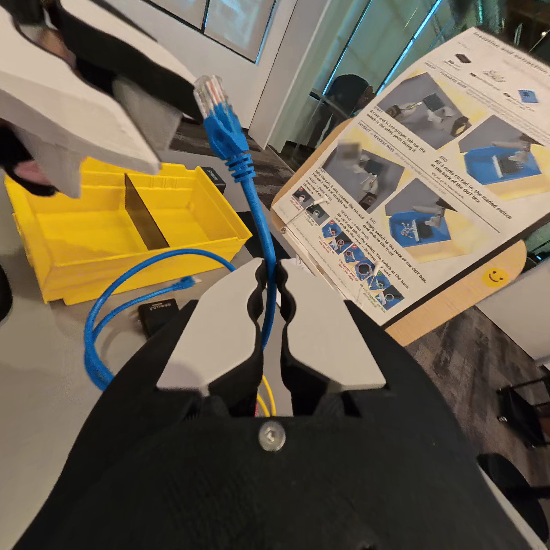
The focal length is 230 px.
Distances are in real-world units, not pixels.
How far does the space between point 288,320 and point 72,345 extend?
0.329 metres

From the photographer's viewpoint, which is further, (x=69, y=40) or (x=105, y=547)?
(x=69, y=40)

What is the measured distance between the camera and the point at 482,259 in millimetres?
301

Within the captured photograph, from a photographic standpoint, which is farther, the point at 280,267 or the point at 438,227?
the point at 438,227

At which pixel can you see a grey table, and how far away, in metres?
[35,372], 0.259 metres

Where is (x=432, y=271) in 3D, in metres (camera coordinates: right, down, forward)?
(0.224, -0.004, 0.327)

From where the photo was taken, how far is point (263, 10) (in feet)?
8.006

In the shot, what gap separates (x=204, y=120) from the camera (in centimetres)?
9.7

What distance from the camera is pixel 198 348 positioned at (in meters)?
0.075

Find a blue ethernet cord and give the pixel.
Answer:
(259, 214)

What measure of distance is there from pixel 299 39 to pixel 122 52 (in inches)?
137.99

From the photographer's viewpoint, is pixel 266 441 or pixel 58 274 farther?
pixel 58 274

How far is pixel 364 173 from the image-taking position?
1.217 feet

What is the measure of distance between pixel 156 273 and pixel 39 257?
0.133 m

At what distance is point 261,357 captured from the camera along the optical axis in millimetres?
78

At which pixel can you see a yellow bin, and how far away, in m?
[59,256], 0.344 m

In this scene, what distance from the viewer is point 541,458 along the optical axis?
1754mm

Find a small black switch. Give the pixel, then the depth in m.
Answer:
(157, 312), 0.344 m

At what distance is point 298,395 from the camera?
0.076 meters

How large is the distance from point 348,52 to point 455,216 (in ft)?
14.869

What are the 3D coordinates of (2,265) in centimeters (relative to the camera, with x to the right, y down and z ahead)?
(-36.3, -1.2, 30.7)
